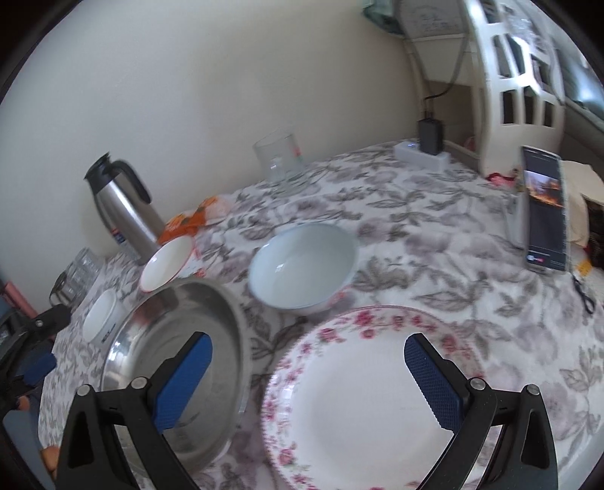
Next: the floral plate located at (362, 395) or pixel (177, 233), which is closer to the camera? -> The floral plate located at (362, 395)
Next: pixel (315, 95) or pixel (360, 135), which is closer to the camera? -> Pixel (315, 95)
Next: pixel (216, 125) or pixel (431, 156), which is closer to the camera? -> Pixel (431, 156)
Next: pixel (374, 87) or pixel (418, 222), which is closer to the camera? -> Pixel (418, 222)
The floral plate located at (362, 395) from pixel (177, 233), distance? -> Approx. 45.4 cm
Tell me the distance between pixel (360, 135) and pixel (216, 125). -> Approx. 36.3 cm
